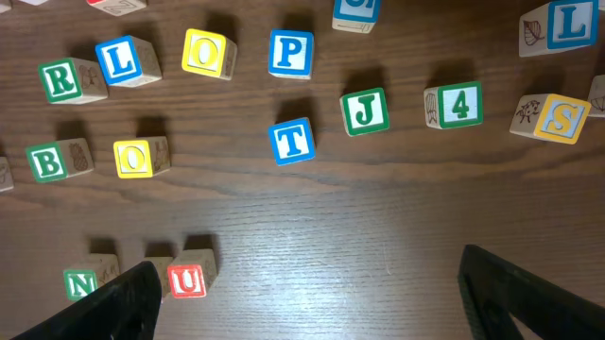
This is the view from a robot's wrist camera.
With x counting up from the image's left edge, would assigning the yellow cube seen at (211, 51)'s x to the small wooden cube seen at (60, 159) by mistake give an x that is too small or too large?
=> too large
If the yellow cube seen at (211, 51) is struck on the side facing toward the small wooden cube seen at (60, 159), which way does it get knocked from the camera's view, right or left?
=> right
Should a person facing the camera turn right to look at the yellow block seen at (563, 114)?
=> no
